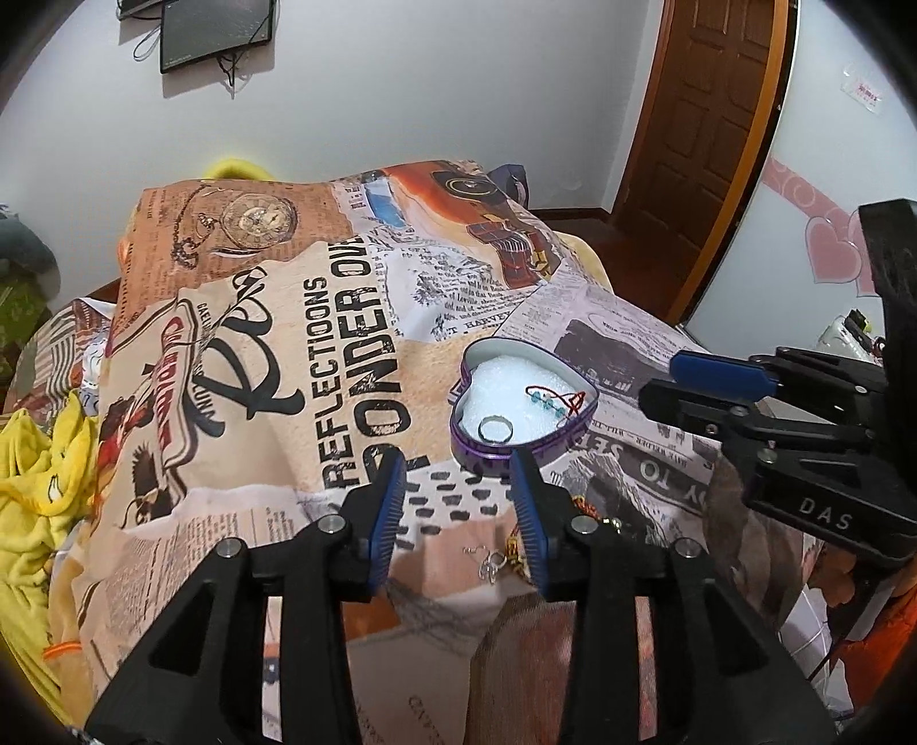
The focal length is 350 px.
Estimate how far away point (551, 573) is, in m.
0.062
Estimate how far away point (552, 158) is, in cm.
158.3
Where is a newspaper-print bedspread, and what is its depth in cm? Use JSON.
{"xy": [291, 329], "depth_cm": 27.9}
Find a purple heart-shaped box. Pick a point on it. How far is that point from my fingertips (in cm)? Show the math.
Where the fingertips would meet: at (458, 461), depth: about 13.1 cm
Purple heart-shaped box: at (485, 459), depth: about 20.5 cm
Ahead = object depth - fingertip depth = 20.5 - 13.1 = 7.4 cm
Right of the fingertips: about 1.6 cm
Down from the fingertips: about 1.9 cm
Distance = sqrt(ahead^2 + right^2 + down^2) = sqrt(7.4^2 + 1.6^2 + 1.9^2) = 7.8 cm
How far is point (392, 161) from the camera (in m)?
1.249
